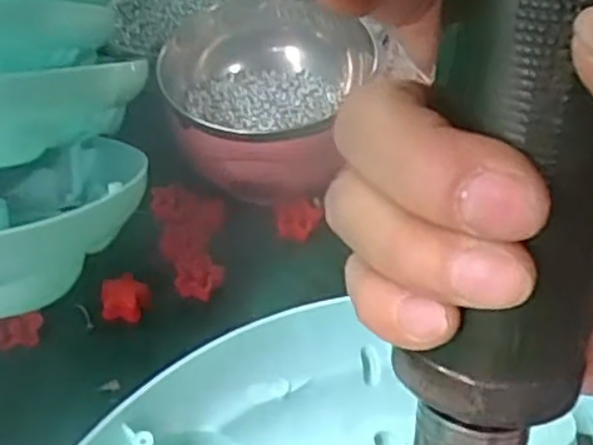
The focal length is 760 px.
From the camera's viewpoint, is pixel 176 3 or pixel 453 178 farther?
pixel 176 3

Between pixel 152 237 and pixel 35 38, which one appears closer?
pixel 35 38

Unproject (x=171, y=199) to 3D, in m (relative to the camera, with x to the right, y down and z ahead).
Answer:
(-0.074, -0.013, 0.447)

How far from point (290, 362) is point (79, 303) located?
0.148 m

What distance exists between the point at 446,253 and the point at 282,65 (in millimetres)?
350

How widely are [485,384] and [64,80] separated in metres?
0.231

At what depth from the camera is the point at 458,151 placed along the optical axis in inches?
5.38

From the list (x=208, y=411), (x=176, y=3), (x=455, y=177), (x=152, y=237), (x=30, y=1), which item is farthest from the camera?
(x=176, y=3)

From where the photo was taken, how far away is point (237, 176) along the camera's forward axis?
0.417 metres

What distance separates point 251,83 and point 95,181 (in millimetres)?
116

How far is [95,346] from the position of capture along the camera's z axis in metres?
0.385

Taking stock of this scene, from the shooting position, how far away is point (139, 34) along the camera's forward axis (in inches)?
19.95

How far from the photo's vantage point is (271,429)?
29.3cm

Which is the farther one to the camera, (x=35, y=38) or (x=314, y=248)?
(x=314, y=248)

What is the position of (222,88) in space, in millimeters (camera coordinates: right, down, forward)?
(-45, -82, 462)

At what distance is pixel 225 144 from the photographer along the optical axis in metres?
0.399

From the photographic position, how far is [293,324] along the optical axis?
0.300 m

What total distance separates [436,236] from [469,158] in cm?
1.6

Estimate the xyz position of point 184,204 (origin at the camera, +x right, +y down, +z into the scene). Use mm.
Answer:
(-66, -10, 446)

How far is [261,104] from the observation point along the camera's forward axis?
1.475 ft

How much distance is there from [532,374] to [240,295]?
0.848 feet

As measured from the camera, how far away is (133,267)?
1.329 feet

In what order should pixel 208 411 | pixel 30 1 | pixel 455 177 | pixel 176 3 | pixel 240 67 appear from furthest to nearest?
pixel 176 3
pixel 240 67
pixel 30 1
pixel 208 411
pixel 455 177
